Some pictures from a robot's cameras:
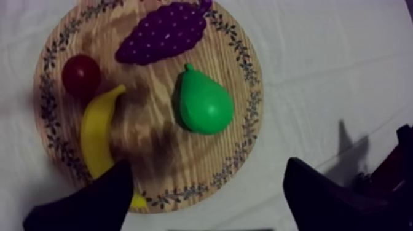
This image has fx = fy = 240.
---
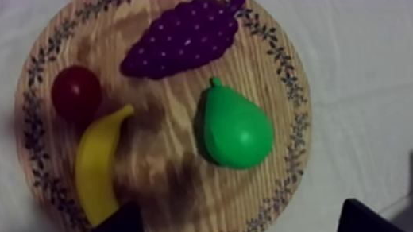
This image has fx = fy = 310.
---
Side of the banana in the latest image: left.
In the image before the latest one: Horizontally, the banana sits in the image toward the left.
